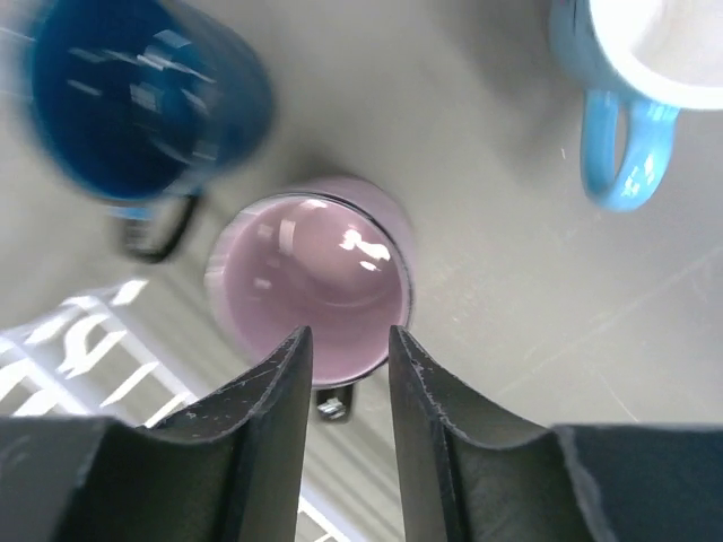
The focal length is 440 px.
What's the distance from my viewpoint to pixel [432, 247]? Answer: 26.2 centimeters
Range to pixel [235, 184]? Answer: 26.6 centimeters
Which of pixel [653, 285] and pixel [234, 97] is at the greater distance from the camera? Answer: pixel [653, 285]
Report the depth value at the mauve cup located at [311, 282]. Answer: 26.2 centimeters
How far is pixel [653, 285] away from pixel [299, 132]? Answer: 22.0 centimeters
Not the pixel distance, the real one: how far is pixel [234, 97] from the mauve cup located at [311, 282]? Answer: 11.2 centimeters
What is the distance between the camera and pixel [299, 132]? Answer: 25.1 centimeters
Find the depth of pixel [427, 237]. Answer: 26.0 centimeters
